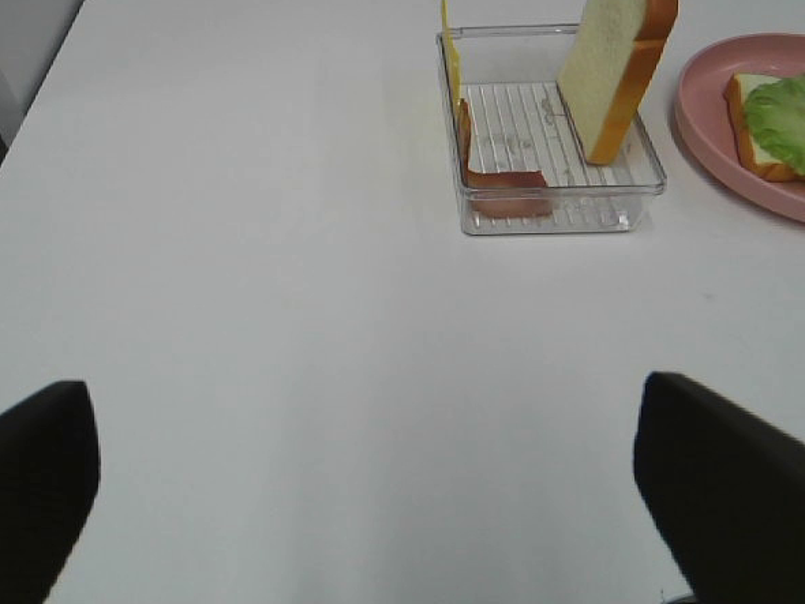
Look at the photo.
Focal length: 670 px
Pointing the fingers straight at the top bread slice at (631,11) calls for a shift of 180 mm to the right and 59 mm up.
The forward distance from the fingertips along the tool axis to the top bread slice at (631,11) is 370 mm.
